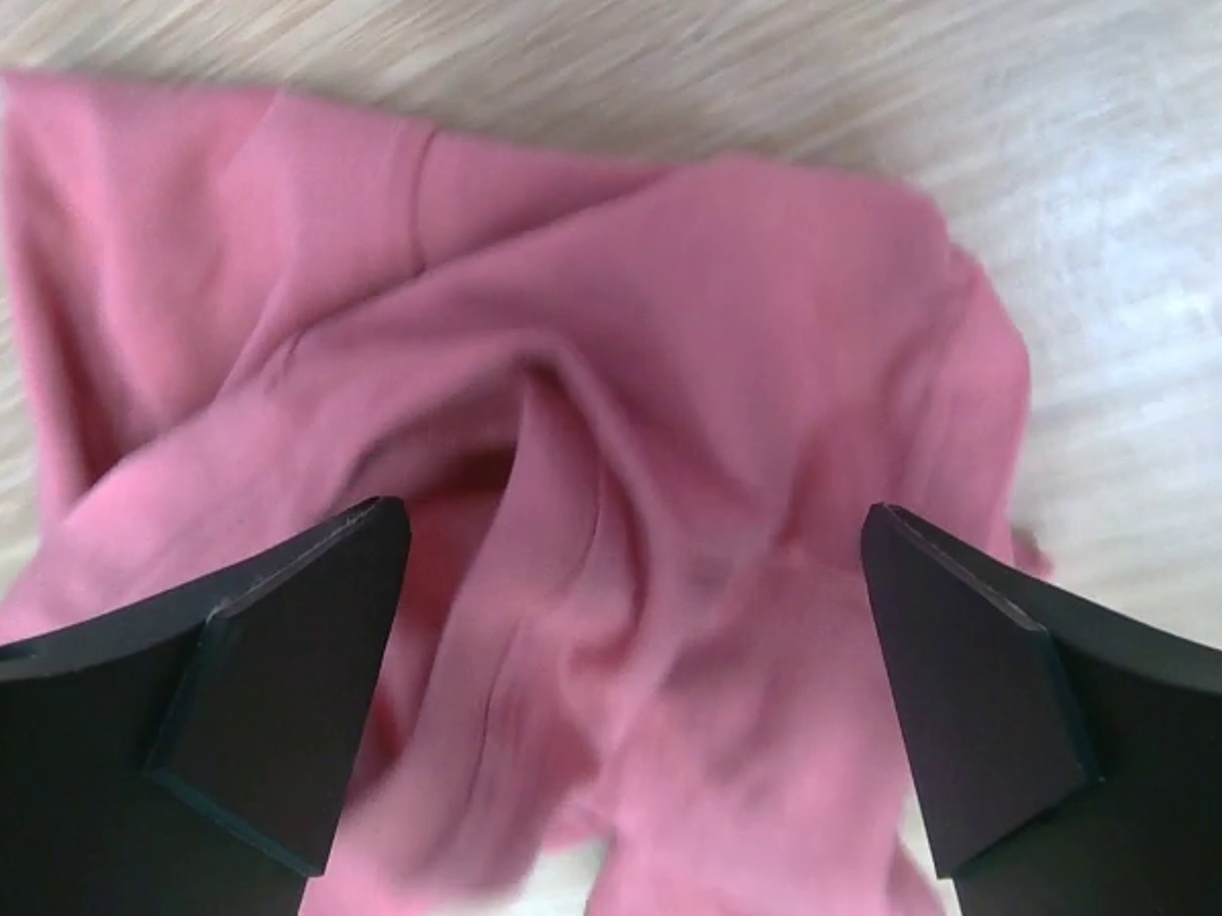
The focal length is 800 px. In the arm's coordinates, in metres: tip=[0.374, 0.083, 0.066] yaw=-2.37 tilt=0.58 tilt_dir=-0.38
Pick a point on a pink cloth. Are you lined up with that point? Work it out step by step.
Pink cloth: pixel (637, 386)
Going straight down, the gripper lands at: (628, 521)
Gap right in the image ≈ -0.001 m
Gap up in the image ≈ 0.023 m
Image right, in the arm's axes = (cos(yaw), sin(yaw)) = (cos(-2.37), sin(-2.37)) = (-0.717, -0.697)
Image up, in the arm's axes = (-sin(yaw), cos(yaw)) = (0.697, -0.717)
Move = gap right × image right + gap up × image up = -0.001 × (-0.717, -0.697) + 0.023 × (0.697, -0.717) = (0.017, -0.016) m
New position = tip + move = (0.374, 0.083) + (0.017, -0.016) = (0.391, 0.067) m
Distance to move = √(0.017² + (-0.016)²) = 0.023 m
Lined up (within 0.02 m)? 0.023 ≥ 0.02, so no
